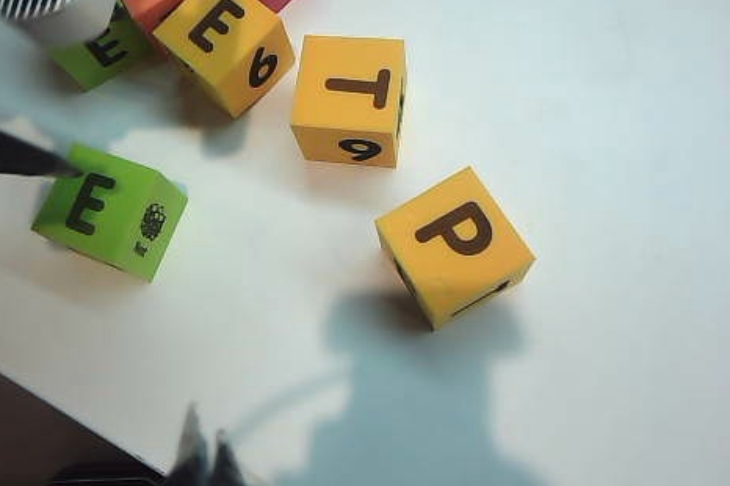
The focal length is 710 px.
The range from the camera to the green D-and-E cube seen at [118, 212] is 35 centimeters.
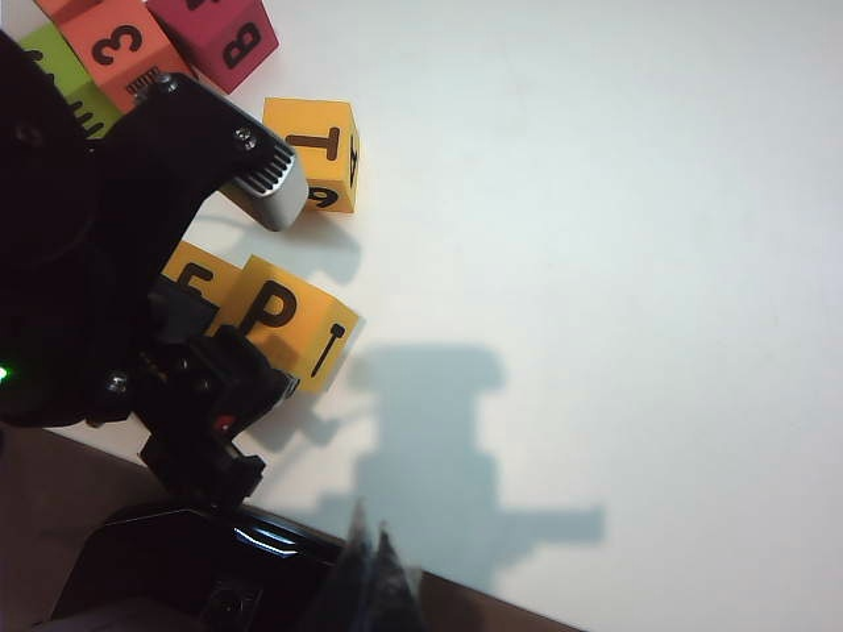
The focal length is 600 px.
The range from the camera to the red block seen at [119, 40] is 36 centimeters.
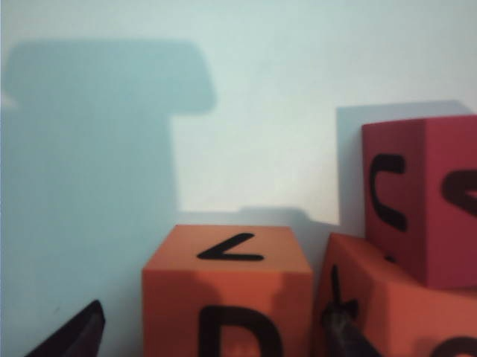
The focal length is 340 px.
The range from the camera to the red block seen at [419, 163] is 10 centimeters.
